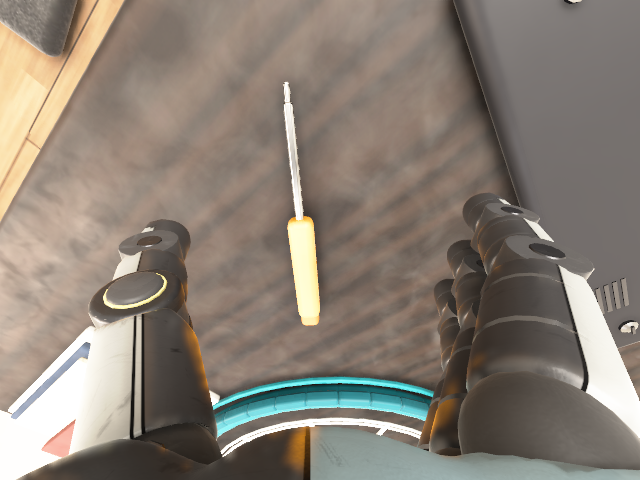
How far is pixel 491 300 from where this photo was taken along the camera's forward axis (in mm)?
69

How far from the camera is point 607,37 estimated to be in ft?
0.563

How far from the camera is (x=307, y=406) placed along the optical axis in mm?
393

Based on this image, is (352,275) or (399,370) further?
(399,370)

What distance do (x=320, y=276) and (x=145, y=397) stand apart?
244 millimetres

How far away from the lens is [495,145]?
8.99 inches

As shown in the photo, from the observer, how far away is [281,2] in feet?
0.600

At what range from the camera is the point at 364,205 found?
0.257 meters

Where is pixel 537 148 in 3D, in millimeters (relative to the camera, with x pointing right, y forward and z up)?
(177, 206, 74)

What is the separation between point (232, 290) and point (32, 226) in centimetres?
21.9

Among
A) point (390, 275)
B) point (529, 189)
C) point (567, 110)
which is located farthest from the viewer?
point (390, 275)

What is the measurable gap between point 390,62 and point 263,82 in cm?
10.2

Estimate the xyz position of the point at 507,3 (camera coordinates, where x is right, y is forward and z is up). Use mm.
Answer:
(121, 164, 153)

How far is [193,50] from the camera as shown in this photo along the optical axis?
0.647ft

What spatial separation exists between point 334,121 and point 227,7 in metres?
0.110

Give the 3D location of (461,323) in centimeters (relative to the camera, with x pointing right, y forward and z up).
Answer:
(6.3, 11.3, -3.7)

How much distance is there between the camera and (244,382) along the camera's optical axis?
1.326ft

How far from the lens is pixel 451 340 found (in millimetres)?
129

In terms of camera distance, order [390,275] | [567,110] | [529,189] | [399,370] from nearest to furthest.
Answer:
[567,110] < [529,189] < [390,275] < [399,370]

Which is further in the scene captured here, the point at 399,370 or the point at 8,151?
the point at 8,151

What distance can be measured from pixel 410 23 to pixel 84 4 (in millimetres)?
1085

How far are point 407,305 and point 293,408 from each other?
0.235m
